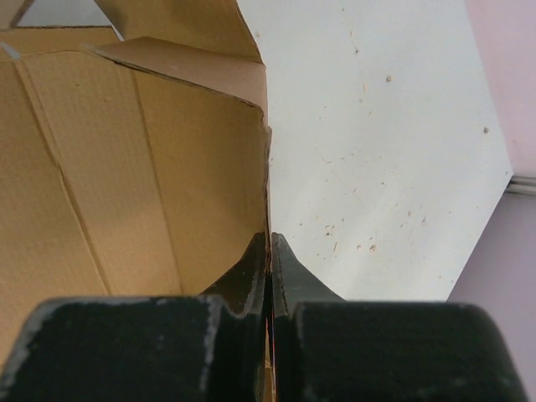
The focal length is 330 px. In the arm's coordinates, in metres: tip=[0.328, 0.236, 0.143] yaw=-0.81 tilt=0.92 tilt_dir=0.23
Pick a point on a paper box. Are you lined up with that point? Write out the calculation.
Paper box: pixel (126, 167)
Spot straight below the gripper: (190, 211)
Offset right in the picture: about -0.042 m
Offset up in the picture: about 0.033 m
Picture right, in the arm's axes = (cos(yaw), sin(yaw)) = (cos(-0.81), sin(-0.81)) = (0.689, -0.724)
Picture up, in the arm's axes = (-sin(yaw), cos(yaw)) = (0.724, 0.689)
Move = offset right * picture right + offset up * picture up = -0.042 * (0.689, -0.724) + 0.033 * (0.724, 0.689) = (-0.005, 0.053) m
Goal = tip + move = (0.328, 0.236) + (-0.005, 0.053) = (0.323, 0.289) m
Length of the move = sqrt((-0.005)^2 + 0.053^2) = 0.053 m
Lined up (within 0.02 m)? 0.053 >= 0.02, so no
